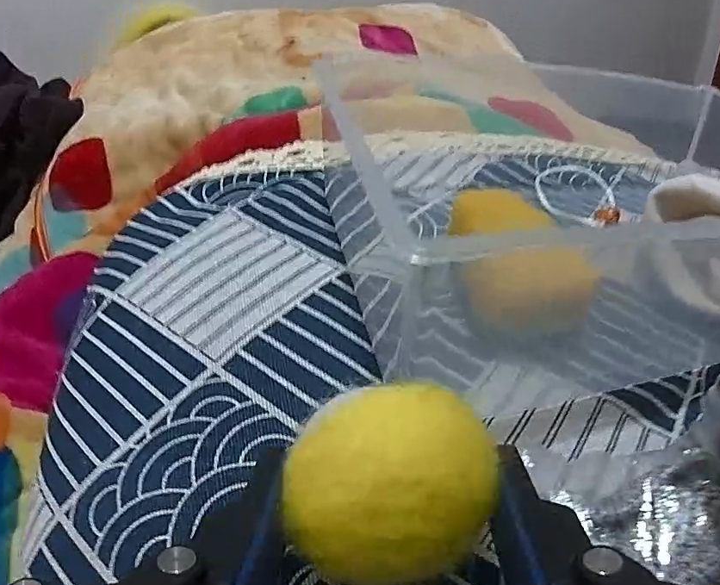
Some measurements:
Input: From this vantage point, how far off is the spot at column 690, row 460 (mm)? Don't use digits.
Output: one hundred twenty millimetres
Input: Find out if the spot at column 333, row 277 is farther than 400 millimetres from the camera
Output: no
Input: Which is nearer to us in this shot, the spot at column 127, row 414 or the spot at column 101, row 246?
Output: the spot at column 127, row 414
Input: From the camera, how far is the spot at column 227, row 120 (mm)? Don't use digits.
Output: five hundred fifty millimetres
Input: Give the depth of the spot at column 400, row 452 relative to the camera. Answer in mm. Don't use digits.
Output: ninety-six millimetres
